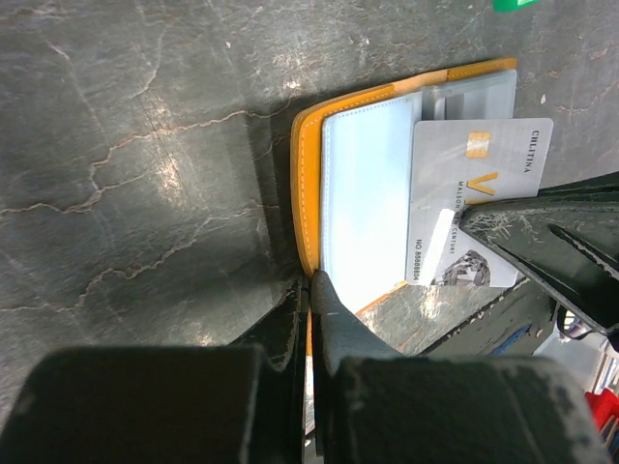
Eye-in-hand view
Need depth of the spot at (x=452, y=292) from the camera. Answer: 25.2 cm
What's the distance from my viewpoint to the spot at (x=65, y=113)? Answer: 9.1 cm
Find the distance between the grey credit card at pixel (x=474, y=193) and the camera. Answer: 16.9 cm
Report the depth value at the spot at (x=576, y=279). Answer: 17.2 cm
